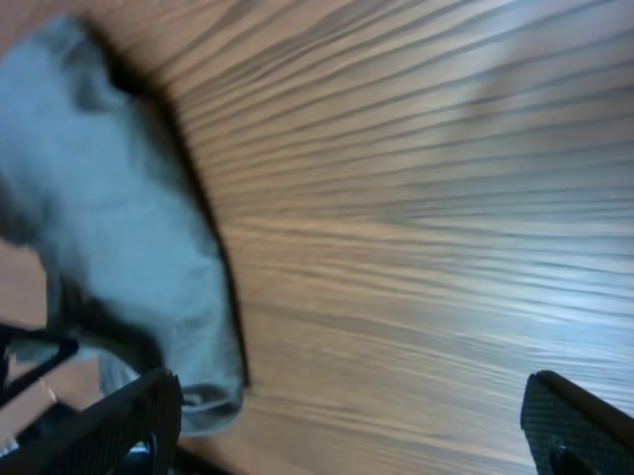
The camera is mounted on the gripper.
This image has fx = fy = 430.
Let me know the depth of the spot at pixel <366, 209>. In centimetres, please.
~23.1 cm
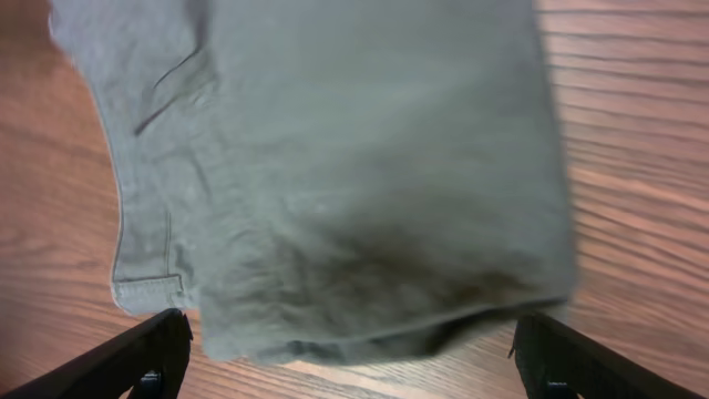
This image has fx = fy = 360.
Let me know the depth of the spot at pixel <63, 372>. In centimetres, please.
~6.0 cm
